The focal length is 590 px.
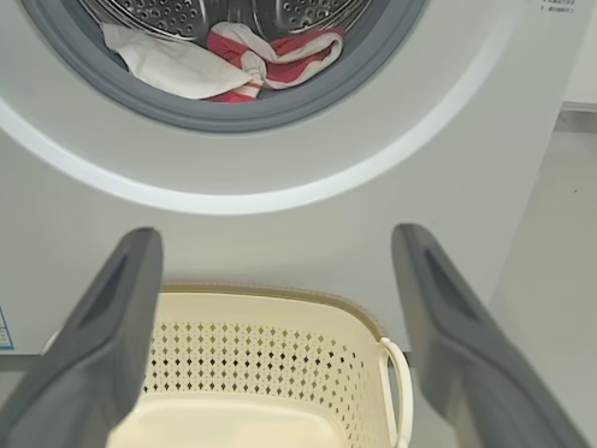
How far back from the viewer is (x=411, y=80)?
50.0 centimetres

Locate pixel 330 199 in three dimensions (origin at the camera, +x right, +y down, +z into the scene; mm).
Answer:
(30, -23, 558)

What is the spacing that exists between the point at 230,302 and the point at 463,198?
0.807 feet

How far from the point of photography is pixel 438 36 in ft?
1.576

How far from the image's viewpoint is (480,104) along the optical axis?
508mm

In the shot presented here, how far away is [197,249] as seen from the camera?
57.8 centimetres

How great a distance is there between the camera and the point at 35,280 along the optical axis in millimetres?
577

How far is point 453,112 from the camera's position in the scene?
50.9cm

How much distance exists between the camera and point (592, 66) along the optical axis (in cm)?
118.4

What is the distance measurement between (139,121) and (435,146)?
0.263m

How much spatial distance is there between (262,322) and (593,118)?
3.387ft

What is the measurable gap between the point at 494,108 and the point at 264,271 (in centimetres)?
27.0

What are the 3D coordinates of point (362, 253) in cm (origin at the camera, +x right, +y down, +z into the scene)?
(6.5, 3.0, 60.7)

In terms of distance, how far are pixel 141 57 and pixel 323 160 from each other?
18.3 centimetres

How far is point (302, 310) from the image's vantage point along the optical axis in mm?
569

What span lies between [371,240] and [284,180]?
114 mm

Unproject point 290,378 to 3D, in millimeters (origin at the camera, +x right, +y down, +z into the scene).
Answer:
(-8, 153, 600)

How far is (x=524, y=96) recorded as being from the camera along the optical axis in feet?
1.665
